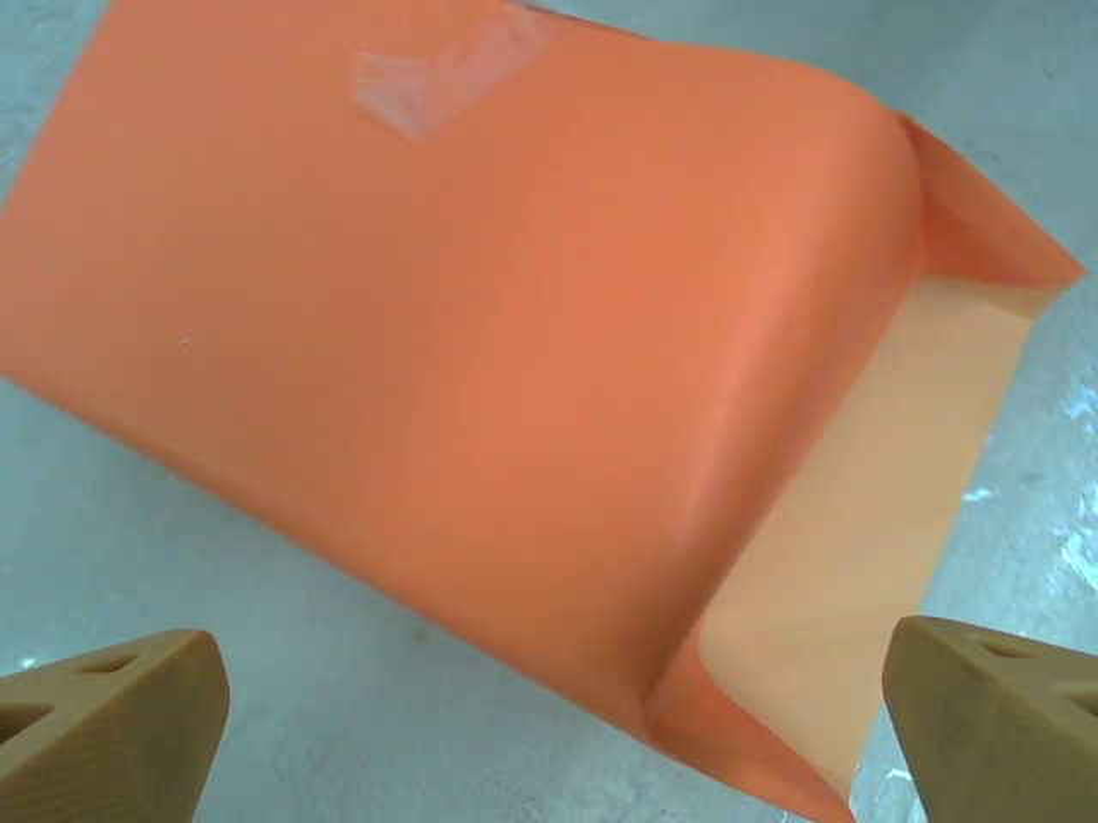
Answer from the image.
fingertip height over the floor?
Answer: The tool tip's height over the floor is 11.8 cm.
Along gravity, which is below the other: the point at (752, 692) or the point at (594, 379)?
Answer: Of the point at (752, 692) and the point at (594, 379), the point at (752, 692) is lower.
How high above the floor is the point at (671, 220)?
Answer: Relative to the floor, the height of the point at (671, 220) is 7.6 cm.
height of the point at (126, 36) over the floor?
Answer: Relative to the floor, the height of the point at (126, 36) is 7.7 cm.
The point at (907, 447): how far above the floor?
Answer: The point at (907, 447) is 0.0 cm above the floor.
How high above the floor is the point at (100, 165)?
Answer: Relative to the floor, the height of the point at (100, 165) is 7.6 cm.
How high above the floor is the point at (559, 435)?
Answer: The point at (559, 435) is 7.5 cm above the floor.
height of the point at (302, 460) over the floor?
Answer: Measured up from the floor, the point at (302, 460) is at 7.3 cm.
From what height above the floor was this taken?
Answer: The camera is 21.5 cm above the floor.
